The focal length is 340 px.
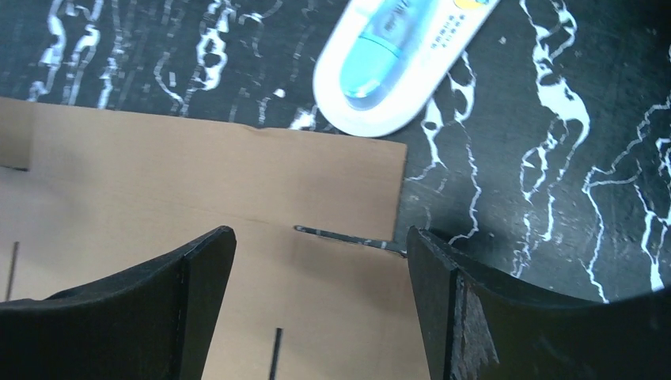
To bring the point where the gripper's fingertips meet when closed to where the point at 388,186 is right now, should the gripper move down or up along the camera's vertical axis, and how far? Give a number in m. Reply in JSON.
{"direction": "up", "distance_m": 0.022}

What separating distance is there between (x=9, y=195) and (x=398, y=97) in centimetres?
34.6

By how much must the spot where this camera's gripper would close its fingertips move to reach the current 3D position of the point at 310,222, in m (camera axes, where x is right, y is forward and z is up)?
(-0.008, 0.058, 0.000)

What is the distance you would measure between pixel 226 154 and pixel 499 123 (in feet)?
0.548

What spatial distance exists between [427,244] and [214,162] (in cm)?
16.6

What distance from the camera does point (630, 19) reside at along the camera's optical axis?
0.529 ft

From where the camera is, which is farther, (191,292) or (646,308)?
(191,292)

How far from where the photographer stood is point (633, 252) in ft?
0.509

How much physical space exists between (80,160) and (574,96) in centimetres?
34.2

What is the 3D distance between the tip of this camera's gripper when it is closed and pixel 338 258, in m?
0.055

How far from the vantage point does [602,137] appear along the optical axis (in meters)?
0.162

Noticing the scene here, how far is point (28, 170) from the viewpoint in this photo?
29.4 centimetres

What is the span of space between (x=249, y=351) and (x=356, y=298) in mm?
79

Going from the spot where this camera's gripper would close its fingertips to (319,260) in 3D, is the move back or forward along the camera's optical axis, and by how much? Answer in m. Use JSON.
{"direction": "forward", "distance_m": 0.054}

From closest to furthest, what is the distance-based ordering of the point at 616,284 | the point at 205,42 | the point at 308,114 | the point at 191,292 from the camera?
1. the point at 191,292
2. the point at 616,284
3. the point at 308,114
4. the point at 205,42

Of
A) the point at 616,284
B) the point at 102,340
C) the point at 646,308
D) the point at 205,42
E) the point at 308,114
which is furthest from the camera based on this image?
the point at 205,42

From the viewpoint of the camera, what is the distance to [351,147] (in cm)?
20.1

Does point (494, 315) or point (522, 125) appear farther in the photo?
point (522, 125)

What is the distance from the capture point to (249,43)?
0.230 metres

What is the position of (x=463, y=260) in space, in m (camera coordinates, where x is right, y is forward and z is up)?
(0.037, 0.101, -0.020)

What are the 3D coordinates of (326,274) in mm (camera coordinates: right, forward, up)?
(-6, 202, -47)

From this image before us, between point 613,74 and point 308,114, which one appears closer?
point 613,74

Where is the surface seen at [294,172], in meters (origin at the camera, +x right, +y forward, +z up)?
(-0.026, 0.213, 0.013)

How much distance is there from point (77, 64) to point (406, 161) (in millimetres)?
286

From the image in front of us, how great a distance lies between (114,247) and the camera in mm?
256

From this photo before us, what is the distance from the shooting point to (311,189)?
0.208 meters

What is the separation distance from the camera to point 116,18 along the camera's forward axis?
0.894 ft
